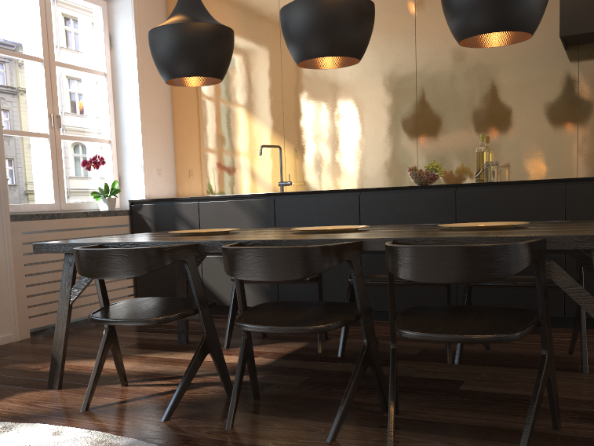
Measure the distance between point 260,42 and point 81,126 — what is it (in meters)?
46.4

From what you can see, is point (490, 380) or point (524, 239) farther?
point (490, 380)

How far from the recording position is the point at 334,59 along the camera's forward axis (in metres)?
3.28

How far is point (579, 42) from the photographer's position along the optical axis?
15.3 feet

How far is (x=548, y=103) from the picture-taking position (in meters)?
4.82

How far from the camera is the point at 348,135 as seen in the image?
5.41 meters

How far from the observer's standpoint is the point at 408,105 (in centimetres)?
521

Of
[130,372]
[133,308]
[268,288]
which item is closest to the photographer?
[133,308]

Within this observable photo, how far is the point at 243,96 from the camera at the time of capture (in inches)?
227

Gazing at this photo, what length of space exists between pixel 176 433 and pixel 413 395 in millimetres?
1012

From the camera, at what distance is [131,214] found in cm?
544

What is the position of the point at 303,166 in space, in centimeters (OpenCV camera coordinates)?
(5, -44, 558)

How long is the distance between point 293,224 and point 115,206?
66.3 inches

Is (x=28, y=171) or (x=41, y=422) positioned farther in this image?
(x=28, y=171)

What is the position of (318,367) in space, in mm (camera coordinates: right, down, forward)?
(105, 713, 3381)

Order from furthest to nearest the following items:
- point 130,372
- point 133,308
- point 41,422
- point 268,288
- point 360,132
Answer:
point 360,132, point 268,288, point 130,372, point 133,308, point 41,422

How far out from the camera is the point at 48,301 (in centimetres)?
462

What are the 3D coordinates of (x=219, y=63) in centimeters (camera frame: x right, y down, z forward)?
(-36, -74, 330)

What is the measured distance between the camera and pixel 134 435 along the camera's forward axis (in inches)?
95.8

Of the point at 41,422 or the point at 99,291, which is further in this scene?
the point at 99,291

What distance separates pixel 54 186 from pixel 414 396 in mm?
3325

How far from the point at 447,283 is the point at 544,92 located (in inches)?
125

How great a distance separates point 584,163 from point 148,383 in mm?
3241
